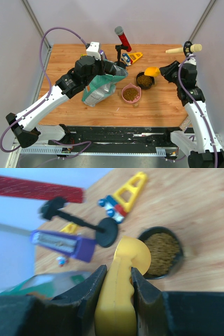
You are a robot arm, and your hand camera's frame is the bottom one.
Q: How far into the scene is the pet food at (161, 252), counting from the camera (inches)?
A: roughly 14.0 in
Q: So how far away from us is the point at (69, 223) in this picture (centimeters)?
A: roughly 69.2 cm
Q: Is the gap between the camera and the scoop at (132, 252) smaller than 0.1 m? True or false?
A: false
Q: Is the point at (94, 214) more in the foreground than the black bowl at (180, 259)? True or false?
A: false
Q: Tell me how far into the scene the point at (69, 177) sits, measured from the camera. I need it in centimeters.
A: roughly 61.2 cm
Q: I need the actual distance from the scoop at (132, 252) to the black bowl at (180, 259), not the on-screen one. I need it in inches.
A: roughly 7.1 in
